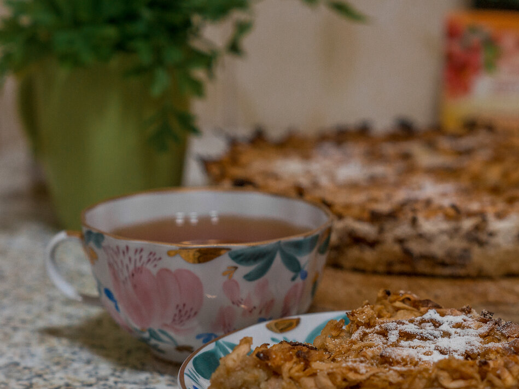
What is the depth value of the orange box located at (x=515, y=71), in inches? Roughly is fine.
About 31 in.

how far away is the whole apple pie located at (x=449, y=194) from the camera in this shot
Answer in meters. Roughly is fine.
About 0.55 m.

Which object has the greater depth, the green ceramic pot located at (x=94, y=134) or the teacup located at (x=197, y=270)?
The green ceramic pot.

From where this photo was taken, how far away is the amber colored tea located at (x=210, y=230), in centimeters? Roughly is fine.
About 44 cm.

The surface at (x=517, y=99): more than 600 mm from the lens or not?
Yep.

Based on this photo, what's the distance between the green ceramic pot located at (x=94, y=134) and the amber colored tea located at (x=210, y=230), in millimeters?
About 140 mm.

